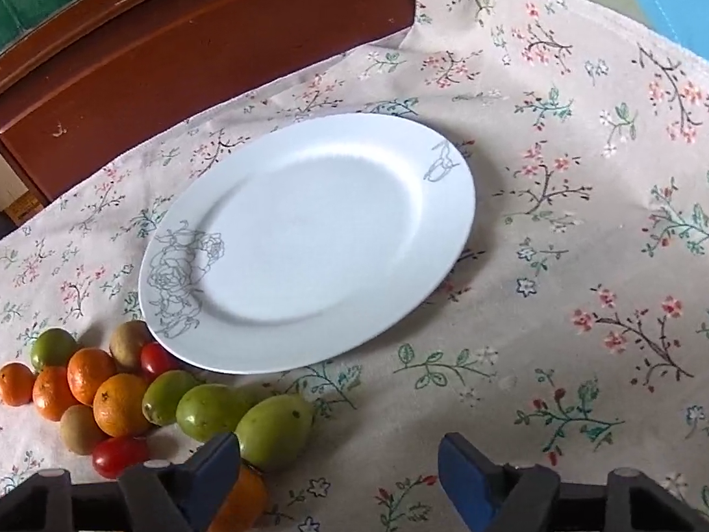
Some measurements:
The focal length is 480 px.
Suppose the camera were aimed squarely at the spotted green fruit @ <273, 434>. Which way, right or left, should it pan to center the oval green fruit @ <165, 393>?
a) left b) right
a) left

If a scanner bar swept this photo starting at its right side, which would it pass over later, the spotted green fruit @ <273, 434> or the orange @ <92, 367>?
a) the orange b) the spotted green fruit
a) the orange

